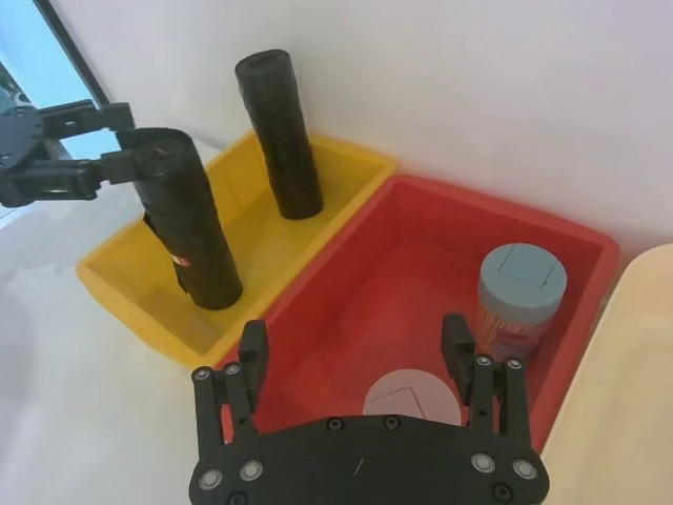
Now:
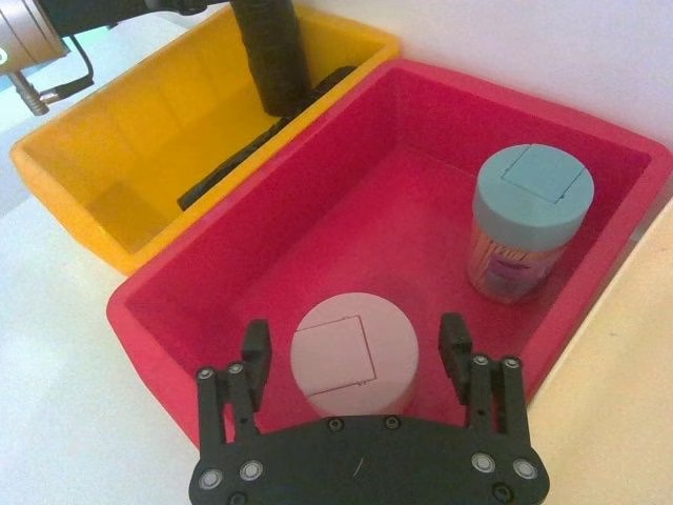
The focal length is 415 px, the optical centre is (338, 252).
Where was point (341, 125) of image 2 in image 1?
[361, 231]
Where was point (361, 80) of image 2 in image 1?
[372, 194]
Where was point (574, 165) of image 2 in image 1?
[550, 259]
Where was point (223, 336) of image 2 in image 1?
[277, 415]
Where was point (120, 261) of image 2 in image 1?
[199, 358]
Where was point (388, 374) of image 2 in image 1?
hidden
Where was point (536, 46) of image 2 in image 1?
[506, 166]
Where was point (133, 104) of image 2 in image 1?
hidden
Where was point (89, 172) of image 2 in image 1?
[140, 278]
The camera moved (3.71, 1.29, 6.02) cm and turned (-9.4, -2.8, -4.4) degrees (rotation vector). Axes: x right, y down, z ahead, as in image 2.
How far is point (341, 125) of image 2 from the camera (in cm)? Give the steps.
Same point in image 1: (361, 231)
Lens distortion: small
Corrected for the turn = (361, 231) rotated by (9.4, 2.8, 4.4) degrees = (386, 164)
Parallax in x = 386 - 341 = 45 px
Pixels from centre = 386 - 338 = 48 px
Depth = (focal length · move right - pixels from centre · move ahead) / parallax = (415 · 3.71 - 48 · 6.02) / 45 = (1539.65 - 288.96) / 45 = 1250.69 / 45 = 27.8 cm
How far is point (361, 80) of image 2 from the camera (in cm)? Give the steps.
Same point in image 1: (372, 194)
Lens distortion: small
Corrected for the turn = (372, 194) rotated by (9.4, 2.8, 4.4) degrees = (401, 126)
Parallax in y = 126 - 80 = 46 px
Pixels from centre = 126 - 252 = -126 px
Depth = (focal length · move down - pixels from centre · move ahead) / parallax = (415 · 1.29 - (-126) · 6.02) / 46 = (535.35 - (-758.52)) / 46 = 1293.87 / 46 = 28.1 cm
